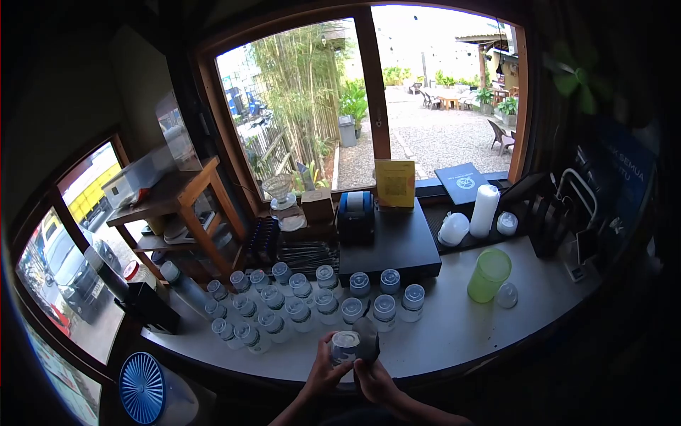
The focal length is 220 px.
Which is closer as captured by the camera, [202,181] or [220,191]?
[202,181]

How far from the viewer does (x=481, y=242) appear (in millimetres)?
776

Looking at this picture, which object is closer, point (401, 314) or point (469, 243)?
point (401, 314)

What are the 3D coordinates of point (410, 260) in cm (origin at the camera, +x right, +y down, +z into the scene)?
(23.4, 17.4, 66.8)

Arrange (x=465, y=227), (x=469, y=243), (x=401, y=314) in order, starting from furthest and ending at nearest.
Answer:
(x=469, y=243) → (x=465, y=227) → (x=401, y=314)

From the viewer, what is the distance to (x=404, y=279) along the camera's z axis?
2.148 ft

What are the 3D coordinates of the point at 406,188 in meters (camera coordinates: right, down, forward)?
(0.262, -0.074, 0.818)

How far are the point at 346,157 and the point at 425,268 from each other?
367.4cm

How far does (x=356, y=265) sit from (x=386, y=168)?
0.371 m

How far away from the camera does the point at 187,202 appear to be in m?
0.579

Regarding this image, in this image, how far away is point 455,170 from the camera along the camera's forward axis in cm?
105.0

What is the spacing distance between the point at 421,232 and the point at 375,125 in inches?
18.28

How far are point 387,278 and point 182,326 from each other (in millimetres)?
844

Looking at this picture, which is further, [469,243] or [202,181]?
[469,243]

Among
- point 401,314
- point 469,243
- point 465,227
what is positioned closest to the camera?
point 401,314

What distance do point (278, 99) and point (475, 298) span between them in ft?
10.672

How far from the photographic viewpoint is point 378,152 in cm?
91.6

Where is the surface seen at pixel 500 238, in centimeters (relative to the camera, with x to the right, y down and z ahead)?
(71.4, 13.6, 75.7)

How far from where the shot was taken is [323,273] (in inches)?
26.44

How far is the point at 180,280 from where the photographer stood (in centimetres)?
54.9

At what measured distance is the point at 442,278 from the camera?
27.29 inches

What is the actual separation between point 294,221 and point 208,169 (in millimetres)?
399

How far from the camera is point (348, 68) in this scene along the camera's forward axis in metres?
5.973
